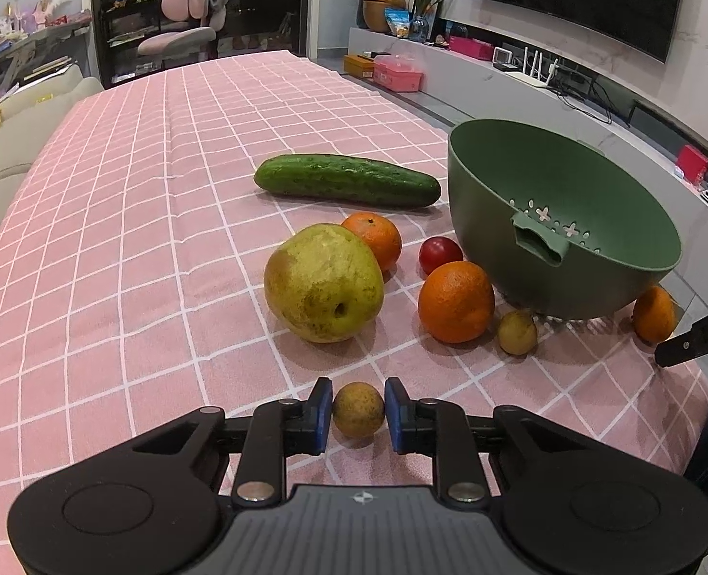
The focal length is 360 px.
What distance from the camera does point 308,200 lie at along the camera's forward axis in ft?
1.010

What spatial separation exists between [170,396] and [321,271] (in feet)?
0.363

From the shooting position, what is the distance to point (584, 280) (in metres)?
0.170

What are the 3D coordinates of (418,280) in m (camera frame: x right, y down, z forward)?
(0.045, -0.005, 0.248)

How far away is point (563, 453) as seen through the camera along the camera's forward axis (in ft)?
0.209

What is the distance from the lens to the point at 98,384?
0.173m

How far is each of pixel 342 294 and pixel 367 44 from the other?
272.5 centimetres

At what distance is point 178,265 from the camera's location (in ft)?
0.803

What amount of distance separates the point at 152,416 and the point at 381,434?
0.409 feet

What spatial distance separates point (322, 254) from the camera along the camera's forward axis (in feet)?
0.559

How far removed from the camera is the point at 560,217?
1.017 feet

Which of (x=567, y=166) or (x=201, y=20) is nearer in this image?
(x=567, y=166)

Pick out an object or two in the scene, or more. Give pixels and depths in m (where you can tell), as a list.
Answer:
- cucumber (347, 180): 0.286 m
- small brown fruit (359, 409): 0.138 m
- large pear (323, 283): 0.165 m
- red tomato (439, 254)

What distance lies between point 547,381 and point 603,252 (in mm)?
165

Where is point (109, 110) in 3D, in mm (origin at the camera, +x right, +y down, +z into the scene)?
(-503, -369, 544)

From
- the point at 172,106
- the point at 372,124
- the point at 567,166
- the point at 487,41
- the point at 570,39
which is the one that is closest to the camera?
the point at 567,166

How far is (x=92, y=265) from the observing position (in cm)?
24.2

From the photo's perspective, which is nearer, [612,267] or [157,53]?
[612,267]
